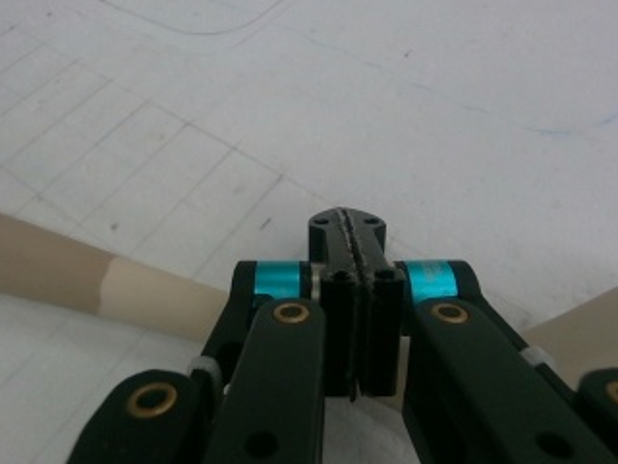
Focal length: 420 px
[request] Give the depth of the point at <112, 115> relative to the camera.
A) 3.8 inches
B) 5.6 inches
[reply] B) 5.6 inches
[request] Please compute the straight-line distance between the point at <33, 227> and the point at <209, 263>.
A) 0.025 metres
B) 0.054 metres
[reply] B) 0.054 metres
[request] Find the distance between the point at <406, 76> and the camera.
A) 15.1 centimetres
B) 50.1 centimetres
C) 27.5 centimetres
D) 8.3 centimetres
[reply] A) 15.1 centimetres
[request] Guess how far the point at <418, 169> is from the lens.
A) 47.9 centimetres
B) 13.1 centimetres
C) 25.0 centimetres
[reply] B) 13.1 centimetres
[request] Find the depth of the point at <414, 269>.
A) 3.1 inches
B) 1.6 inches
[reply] A) 3.1 inches
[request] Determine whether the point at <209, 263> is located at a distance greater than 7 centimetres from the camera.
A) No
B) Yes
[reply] B) Yes
